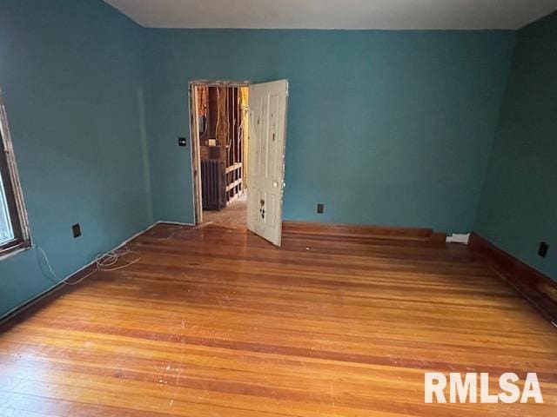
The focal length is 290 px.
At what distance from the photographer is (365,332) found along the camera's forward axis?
2.13 metres

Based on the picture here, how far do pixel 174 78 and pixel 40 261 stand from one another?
258 centimetres

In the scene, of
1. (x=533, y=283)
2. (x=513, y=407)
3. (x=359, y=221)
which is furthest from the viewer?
(x=359, y=221)

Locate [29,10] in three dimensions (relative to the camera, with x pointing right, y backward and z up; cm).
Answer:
(-185, -217, 147)

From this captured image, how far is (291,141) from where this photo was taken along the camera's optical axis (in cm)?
388

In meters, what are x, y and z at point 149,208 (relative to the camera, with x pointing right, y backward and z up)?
(-1.82, -4.11, 0.01)

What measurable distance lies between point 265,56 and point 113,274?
3.01m

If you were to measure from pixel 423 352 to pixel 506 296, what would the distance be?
133cm

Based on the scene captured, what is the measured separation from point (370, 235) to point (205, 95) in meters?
3.83

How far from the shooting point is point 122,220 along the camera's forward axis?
137 inches

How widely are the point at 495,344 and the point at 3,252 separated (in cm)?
357

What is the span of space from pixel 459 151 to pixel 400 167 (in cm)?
73

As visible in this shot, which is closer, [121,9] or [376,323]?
[376,323]

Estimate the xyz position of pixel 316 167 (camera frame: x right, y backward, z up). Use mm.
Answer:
(508, -3934, 555)

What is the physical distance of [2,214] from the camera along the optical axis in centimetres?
217

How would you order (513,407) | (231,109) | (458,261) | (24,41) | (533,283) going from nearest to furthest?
(513,407)
(24,41)
(533,283)
(458,261)
(231,109)

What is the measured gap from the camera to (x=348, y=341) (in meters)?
2.03

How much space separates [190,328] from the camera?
6.89 ft

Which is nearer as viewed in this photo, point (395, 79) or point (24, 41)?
point (24, 41)

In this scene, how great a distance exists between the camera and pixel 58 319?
7.08ft

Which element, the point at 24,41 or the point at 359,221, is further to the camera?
the point at 359,221

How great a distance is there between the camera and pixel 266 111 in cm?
351

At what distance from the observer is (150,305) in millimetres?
2363
